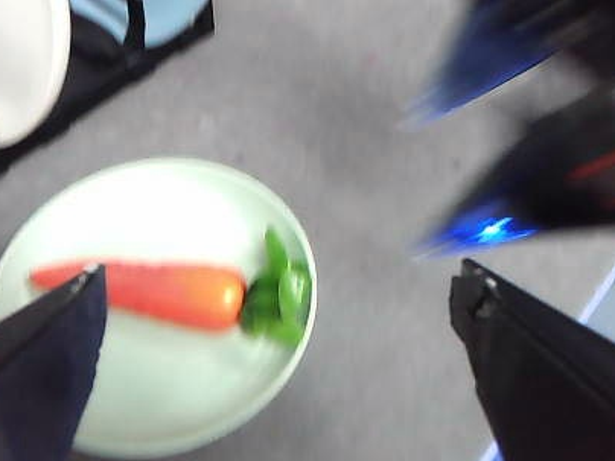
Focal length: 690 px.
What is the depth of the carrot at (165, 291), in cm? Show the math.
Real span ≈ 14.1 cm
Edge pixels: (32, 272), (242, 302)
Span in the image = √((242 - 32)² + (302 - 272)²) = 212 px
Depth = focal length × real span / span in the image = 690 × 14.1 / 212 = 45.9 cm
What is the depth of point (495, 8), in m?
0.281
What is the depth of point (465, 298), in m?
0.127
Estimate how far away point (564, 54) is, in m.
0.265
